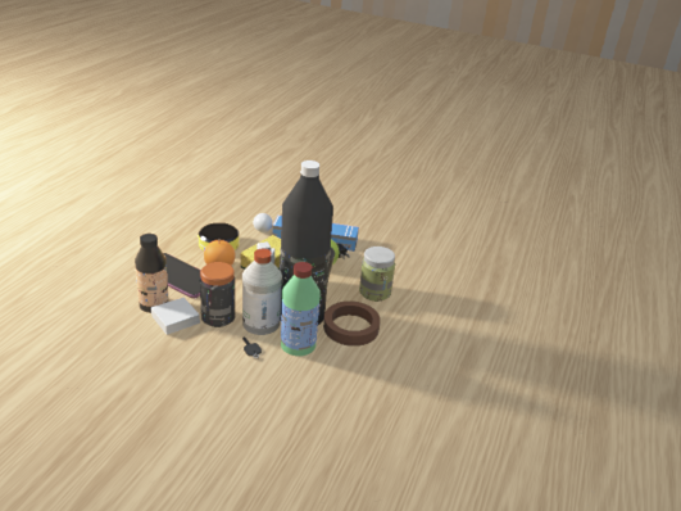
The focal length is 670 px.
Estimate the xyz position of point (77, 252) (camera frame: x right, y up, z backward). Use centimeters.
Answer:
(-53.6, 0.7, -139.7)

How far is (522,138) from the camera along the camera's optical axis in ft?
7.03

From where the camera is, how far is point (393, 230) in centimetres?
157.4

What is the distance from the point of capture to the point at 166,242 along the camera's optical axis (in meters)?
1.46

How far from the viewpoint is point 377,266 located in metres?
1.28

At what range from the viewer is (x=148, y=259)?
3.915ft

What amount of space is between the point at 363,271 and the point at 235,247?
0.30 metres

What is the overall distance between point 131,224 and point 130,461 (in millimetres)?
670

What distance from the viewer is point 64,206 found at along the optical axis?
61.00 inches

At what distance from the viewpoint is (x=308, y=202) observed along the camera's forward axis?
1.11 metres

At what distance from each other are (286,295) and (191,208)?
21.88 inches

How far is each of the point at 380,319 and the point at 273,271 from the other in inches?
8.70

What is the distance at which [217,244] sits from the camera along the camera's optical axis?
1355mm

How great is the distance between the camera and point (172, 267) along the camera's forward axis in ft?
4.47

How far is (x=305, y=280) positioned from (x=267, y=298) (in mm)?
100

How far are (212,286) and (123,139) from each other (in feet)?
2.88

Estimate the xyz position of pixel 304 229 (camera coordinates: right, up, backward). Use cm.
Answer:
(-6.0, 4.4, -112.7)

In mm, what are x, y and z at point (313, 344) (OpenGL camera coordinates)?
(-47, -156, -1184)
